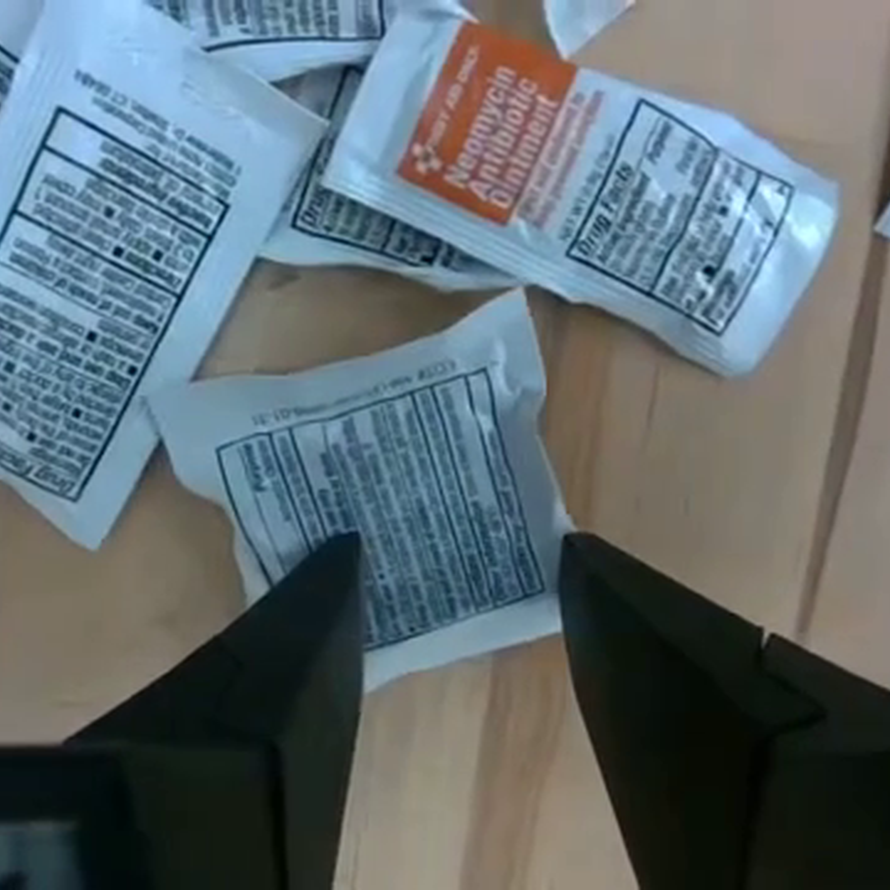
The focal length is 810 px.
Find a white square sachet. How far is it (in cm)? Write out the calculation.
Position in the image: (384, 508)
Opposite edges: (235, 550), (546, 460)
Size in pixels = √((546 - 235)² + (550 - 460)²) = 324 px
Real size ≈ 4.2 cm
Depth = focal length · real size / size in pixels = 810 · 4.2 / 324 = 10.5 cm
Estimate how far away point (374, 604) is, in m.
0.11
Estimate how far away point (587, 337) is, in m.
0.11
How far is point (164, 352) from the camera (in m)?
0.10
